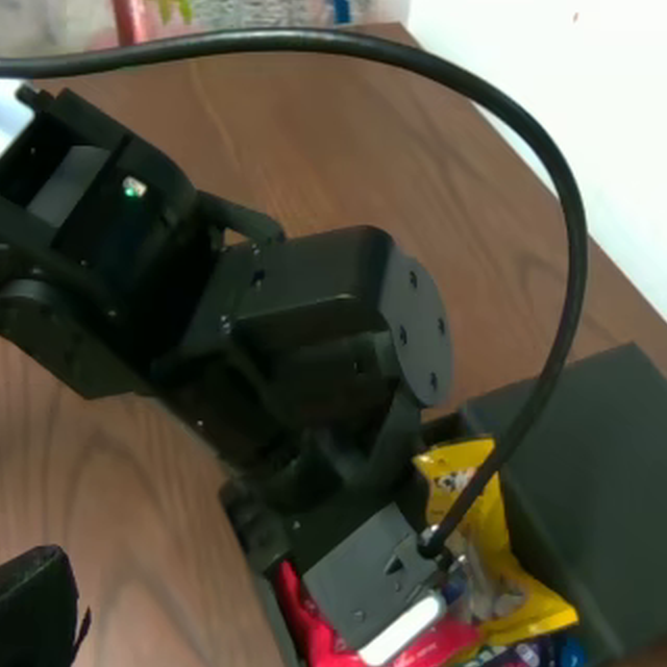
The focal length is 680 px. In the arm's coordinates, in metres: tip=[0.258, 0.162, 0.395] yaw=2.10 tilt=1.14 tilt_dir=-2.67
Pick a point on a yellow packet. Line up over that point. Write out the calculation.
Yellow packet: pixel (528, 611)
Going straight down, the gripper lands: below the image
Error right in the image ≈ 0.132 m
Error up in the image ≈ 0.123 m
Image right, in the arm's axes = (cos(yaw), sin(yaw)) = (cos(2.10), sin(2.10)) = (-0.505, 0.863)
Image up, in the arm's axes = (-sin(yaw), cos(yaw)) = (-0.863, -0.505)
Move = error right · image right + error up · image up = 0.132 · (-0.505, 0.863) + 0.123 · (-0.863, -0.505) = (-0.173, 0.052) m
Target = tip + move = (0.258, 0.162) + (-0.173, 0.052) = (0.085, 0.214) m
Distance to move = √((-0.173)² + 0.052²) = 0.181 m
Lined up before moving (within 0.02 m)? 0.181 ≥ 0.02, so no
